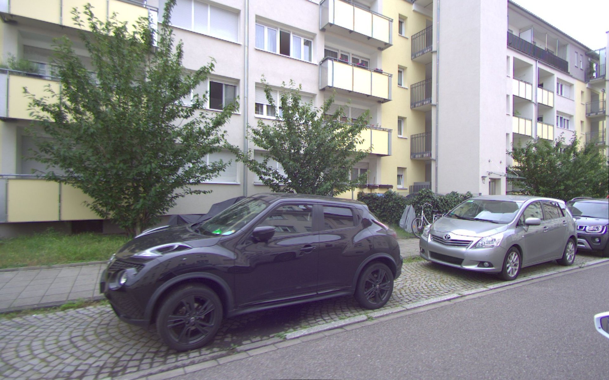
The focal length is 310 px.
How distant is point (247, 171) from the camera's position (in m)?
13.0

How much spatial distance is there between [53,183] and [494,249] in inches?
451

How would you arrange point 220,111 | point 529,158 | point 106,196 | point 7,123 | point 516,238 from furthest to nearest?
point 529,158, point 7,123, point 220,111, point 106,196, point 516,238

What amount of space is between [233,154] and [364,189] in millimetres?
5833

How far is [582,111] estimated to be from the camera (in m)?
30.2

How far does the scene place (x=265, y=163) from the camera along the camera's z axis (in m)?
11.4

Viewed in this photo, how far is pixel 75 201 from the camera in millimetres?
9383

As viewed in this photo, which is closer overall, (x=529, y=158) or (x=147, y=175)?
(x=147, y=175)

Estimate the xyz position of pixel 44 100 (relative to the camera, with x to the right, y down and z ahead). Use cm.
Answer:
(-641, -216, 763)

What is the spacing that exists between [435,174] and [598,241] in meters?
8.12

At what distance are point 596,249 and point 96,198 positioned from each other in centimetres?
1379

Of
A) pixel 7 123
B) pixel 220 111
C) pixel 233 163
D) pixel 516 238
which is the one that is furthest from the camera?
pixel 233 163

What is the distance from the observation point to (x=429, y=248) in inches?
261

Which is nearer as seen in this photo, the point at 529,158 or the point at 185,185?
the point at 185,185

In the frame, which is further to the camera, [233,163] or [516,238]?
[233,163]

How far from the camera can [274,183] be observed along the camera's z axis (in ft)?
37.0

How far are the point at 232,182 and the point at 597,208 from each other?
43.3 feet

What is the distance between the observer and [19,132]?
9.83 m

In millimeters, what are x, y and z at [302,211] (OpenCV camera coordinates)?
(-57, 250, 4221)

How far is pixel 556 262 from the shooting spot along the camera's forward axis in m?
7.49

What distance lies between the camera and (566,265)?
7.08 metres

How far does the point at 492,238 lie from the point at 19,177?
39.3 feet

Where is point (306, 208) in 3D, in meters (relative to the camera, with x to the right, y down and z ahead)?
(-0.01, 0.21, 4.21)
